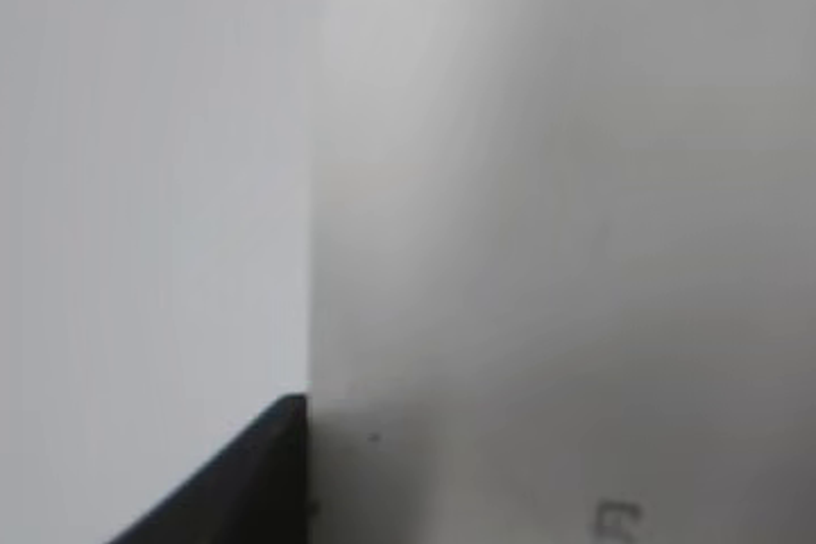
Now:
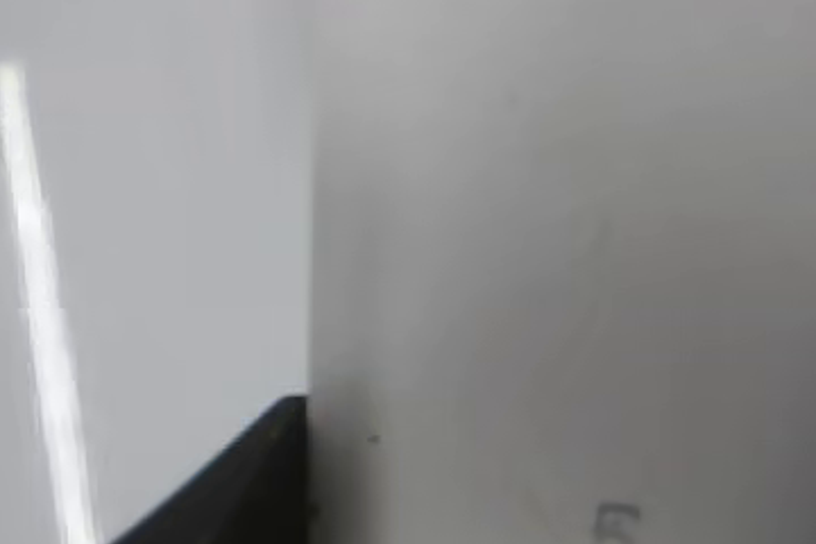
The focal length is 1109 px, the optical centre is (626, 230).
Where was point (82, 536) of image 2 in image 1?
out of view
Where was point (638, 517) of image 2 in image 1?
moved
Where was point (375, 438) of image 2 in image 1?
moved
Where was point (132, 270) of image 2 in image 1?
hidden
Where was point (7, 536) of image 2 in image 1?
out of view
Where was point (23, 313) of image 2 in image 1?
hidden
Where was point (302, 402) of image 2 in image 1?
on the gripper
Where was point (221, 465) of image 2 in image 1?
on the gripper
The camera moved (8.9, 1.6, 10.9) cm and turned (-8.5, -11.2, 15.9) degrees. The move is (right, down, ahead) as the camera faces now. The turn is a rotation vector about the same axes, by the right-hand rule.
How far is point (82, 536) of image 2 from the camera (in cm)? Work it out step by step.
In image 1: out of view, so can't triangulate
Depth ≈ 21.9 cm
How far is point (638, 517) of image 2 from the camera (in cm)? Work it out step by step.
In image 1: it moved, so can't triangulate
Depth ≈ 10.6 cm
